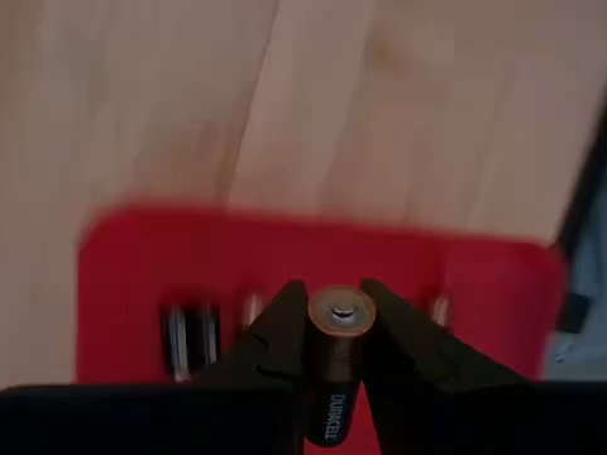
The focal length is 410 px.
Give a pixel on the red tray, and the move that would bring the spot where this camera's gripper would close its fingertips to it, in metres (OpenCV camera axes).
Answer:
(142, 273), offset (-0.088, 0.003, 0.092)

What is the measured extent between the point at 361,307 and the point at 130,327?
15.8 centimetres

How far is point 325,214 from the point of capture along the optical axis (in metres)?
0.226

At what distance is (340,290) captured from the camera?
3.51 inches

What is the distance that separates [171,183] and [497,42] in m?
0.204

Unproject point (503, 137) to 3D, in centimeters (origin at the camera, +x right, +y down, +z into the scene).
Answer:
(12.2, -5.5, 25.2)

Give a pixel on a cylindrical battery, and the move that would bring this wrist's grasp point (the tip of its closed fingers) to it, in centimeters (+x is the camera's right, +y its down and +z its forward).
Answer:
(338, 360), offset (-0.1, 0.7, -2.7)

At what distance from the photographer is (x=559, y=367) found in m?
0.409

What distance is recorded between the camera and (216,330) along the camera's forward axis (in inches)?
8.48

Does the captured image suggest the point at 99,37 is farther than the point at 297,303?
Yes

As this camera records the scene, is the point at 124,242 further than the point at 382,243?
No

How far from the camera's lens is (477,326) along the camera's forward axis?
0.265m

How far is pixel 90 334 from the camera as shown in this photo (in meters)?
0.199

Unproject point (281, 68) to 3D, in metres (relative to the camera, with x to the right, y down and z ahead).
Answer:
(-0.011, -0.081, 0.209)

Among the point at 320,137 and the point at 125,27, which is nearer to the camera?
the point at 125,27

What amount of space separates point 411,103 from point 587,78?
12.8cm

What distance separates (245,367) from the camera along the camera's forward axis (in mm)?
62

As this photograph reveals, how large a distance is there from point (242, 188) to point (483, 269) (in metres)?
0.161

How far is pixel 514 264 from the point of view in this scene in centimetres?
26.7
